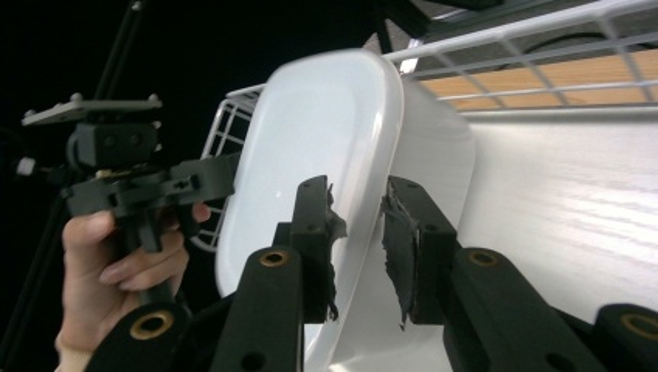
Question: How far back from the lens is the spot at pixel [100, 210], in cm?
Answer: 20.9 centimetres.

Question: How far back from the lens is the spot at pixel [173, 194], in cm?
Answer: 19.9 centimetres.

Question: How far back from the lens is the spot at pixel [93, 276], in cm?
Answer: 23.8 centimetres.

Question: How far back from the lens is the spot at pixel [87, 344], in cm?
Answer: 26.2 centimetres.

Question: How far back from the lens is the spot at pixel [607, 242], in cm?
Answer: 23.8 centimetres.

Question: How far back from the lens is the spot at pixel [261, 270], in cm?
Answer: 6.6 centimetres.

